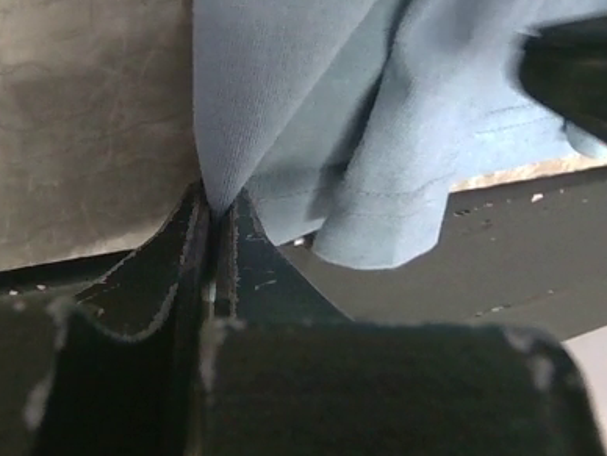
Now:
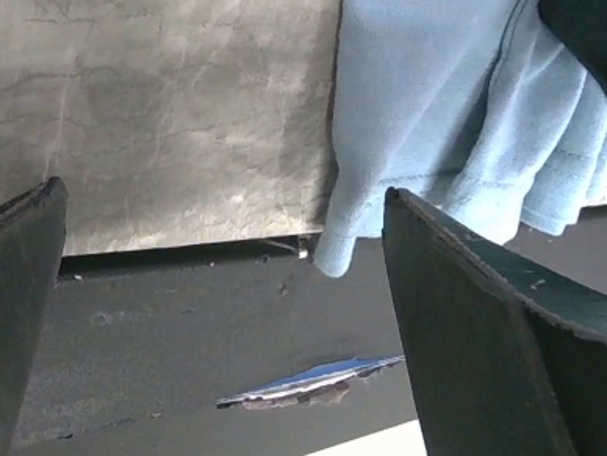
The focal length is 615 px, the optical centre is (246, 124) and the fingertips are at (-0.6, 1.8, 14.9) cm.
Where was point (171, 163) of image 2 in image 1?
[130, 161]
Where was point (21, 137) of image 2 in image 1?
out of view
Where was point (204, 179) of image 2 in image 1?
[171, 174]
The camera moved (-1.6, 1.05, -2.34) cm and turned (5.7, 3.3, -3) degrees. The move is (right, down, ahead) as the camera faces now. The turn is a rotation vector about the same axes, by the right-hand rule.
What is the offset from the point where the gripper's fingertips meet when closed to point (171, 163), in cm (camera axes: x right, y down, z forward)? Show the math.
Same point in image 1: (130, 161)
Lens distortion: small
Corrected for the turn = (130, 161) rotated by (-5.7, -3.3, 3) degrees = (88, 217)
Shift in x = 88 - 171 = -83 px
Pixels from centre = 88 - 246 = -158 px
Depth = (focal length * move right - pixels from centre * move ahead) / shift = (615 * (-1.6) - (-158) * (-2.34)) / (-83) = (-984 - 369.72) / (-83) = -1353.72 / (-83) = 16.3 cm
Right of the camera = (x - centre x) * depth / focal length = (171 - 246) * 16.3 / 615 = -2.0 cm
Down from the camera = (y - centre y) * depth / focal length = (163 - 124) * 16.3 / 615 = 1.0 cm
Offset = (right, down, depth) - fingertips = (-2.0, 1.0, 16.3) - (-0.6, 1.8, 14.9) = (-1.4, -0.8, 1.4) cm
Would closing now pinch that exact spot? maybe
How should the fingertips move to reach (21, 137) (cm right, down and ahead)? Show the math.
Same point in image 1: out of view, so can't triangulate
Depth ~ 14.0 cm
Right of the camera = (x - centre x) * depth / focal length = (21 - 246) * 14.0 / 615 = -5.1 cm
Down from the camera = (y - centre y) * depth / focal length = (137 - 124) * 14.0 / 615 = 0.3 cm
Offset = (right, down, depth) - fingertips = (-5.1, 0.3, 14.0) - (-0.6, 1.8, 14.9) = (-4.5, -1.5, -0.9) cm
Would closing now pinch that exact spot? maybe
